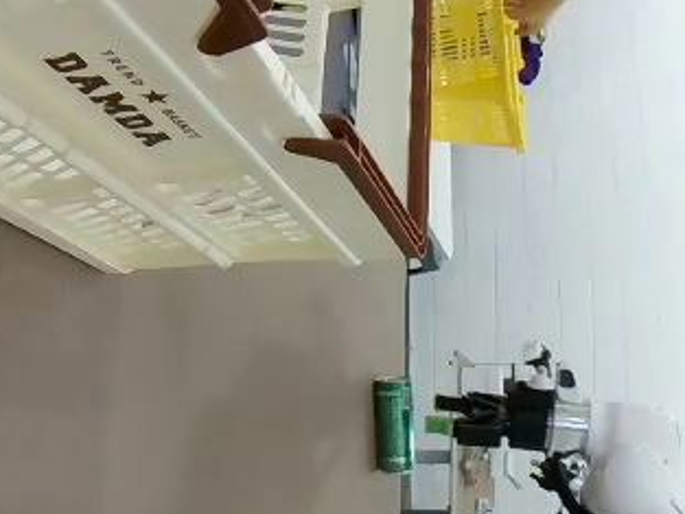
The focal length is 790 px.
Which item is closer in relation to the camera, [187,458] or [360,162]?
[360,162]

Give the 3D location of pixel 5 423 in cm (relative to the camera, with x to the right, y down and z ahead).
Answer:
(-17.9, 8.4, 38.7)

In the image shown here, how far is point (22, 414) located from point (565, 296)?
13.908 feet

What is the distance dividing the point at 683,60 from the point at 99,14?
4795 mm

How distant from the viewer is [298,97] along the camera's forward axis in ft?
0.919

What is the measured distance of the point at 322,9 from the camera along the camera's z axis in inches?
19.87

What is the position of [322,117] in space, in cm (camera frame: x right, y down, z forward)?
(-0.8, -5.5, 30.9)

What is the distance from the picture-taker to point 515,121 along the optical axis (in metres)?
1.421

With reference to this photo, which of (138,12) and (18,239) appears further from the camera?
(18,239)

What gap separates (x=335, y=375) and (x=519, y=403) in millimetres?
278

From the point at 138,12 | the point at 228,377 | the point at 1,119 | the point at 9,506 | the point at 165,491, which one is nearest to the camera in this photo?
the point at 138,12

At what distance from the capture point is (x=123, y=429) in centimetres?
49.5

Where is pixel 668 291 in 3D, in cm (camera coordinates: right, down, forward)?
(180.9, 15.9, 415.3)

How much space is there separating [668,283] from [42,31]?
14.351ft

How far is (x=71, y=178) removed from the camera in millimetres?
347

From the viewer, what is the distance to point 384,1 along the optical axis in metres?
0.489

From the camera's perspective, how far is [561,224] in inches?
176.79

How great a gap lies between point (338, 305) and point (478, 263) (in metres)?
3.802

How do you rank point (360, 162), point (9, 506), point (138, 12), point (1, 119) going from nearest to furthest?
point (138, 12) < point (1, 119) < point (360, 162) < point (9, 506)

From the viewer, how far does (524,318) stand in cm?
445.8

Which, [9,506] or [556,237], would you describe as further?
[556,237]

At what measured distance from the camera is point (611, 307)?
13.991ft

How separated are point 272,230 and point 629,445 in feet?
2.452
